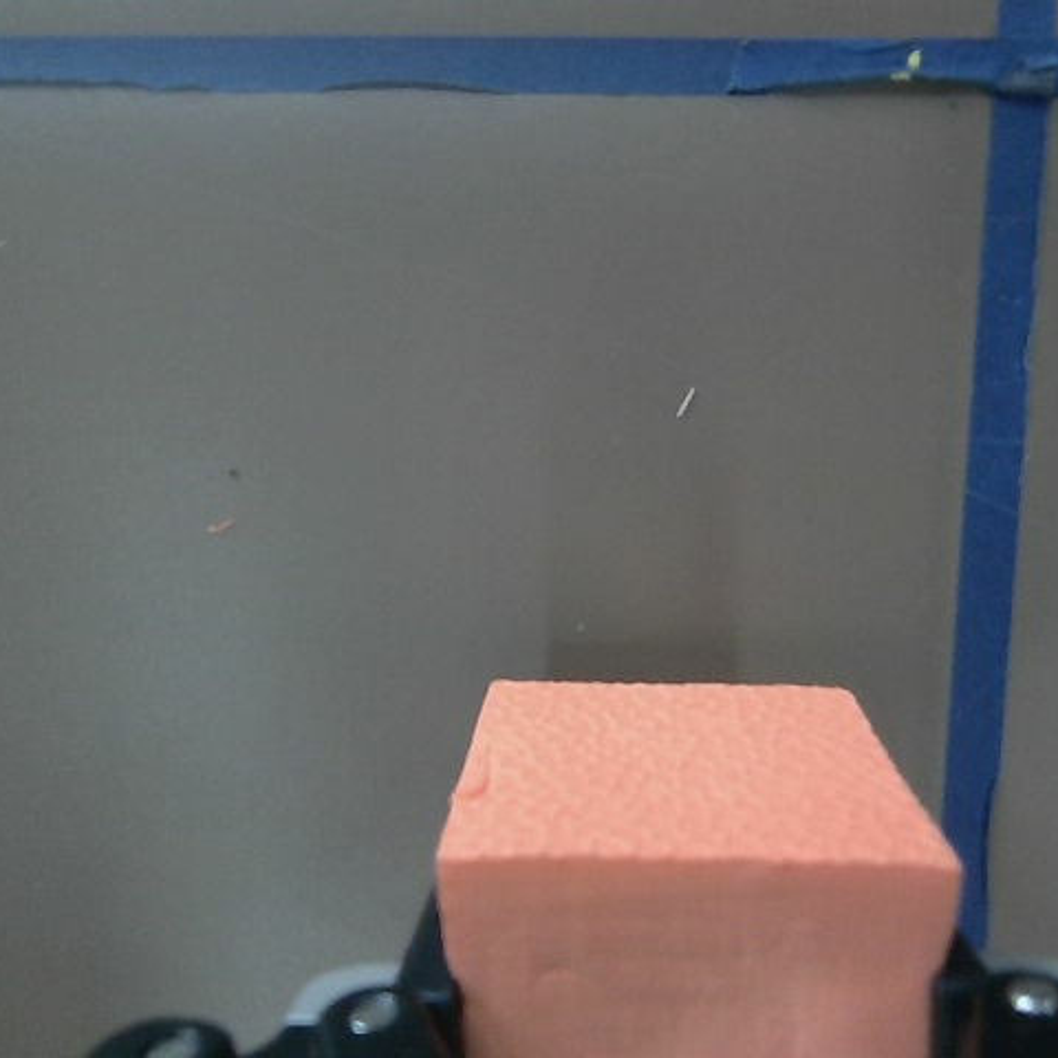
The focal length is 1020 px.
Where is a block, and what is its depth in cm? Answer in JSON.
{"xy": [688, 869], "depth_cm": 11.2}
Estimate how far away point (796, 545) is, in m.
0.183
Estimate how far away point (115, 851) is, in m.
0.190
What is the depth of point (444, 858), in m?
0.112
